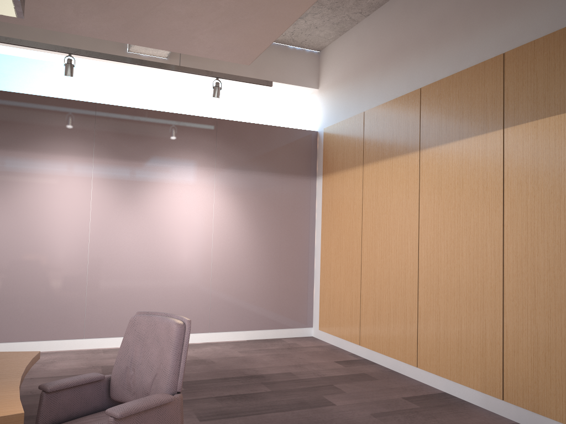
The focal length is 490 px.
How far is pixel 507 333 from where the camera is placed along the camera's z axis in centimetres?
401

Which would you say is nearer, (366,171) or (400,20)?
(400,20)

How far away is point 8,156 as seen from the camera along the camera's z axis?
571 cm

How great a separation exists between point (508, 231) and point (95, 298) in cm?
470

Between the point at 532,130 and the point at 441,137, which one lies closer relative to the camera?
the point at 532,130

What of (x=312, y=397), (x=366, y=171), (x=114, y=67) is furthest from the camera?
(x=114, y=67)

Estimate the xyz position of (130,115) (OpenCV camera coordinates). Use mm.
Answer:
(-1951, -1243, 6279)

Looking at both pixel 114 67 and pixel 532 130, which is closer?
pixel 532 130

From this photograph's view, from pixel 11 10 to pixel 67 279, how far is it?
4.28 metres

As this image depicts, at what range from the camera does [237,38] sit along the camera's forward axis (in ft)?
13.7

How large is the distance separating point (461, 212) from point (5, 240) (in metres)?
5.00

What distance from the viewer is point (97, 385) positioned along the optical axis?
270 centimetres

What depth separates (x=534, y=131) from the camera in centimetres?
387

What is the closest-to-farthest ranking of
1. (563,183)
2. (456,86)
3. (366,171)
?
(563,183) < (456,86) < (366,171)

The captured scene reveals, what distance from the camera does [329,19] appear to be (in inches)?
250

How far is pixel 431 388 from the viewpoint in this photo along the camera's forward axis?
4723 millimetres

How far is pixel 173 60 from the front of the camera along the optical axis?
257 inches

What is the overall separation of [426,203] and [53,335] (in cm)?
454

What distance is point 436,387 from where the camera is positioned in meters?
4.74

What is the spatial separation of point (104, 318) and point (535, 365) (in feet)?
15.5

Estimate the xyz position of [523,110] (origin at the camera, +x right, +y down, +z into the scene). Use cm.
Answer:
(195, -83, 397)

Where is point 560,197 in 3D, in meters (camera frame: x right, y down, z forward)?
(2.06, -0.10, 3.63)

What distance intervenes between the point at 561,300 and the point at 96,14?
4108 millimetres
